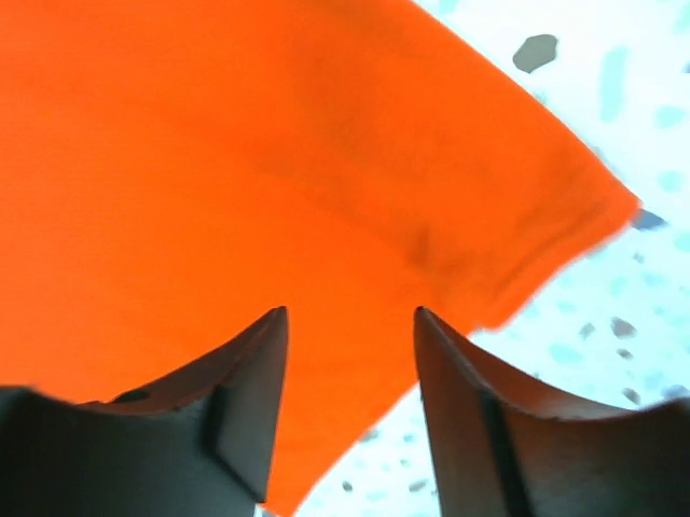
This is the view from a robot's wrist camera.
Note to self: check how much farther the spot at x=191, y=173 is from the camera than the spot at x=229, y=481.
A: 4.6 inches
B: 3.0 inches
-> A
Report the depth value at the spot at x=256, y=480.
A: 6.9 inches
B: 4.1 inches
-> B
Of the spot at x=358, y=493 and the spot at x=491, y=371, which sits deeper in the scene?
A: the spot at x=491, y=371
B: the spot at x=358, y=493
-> B
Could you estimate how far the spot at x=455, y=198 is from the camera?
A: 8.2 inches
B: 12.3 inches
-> A
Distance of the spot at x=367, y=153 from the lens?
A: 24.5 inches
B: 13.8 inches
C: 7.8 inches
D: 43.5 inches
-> C
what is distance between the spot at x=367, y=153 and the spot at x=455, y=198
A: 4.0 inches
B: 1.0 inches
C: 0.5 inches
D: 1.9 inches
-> D
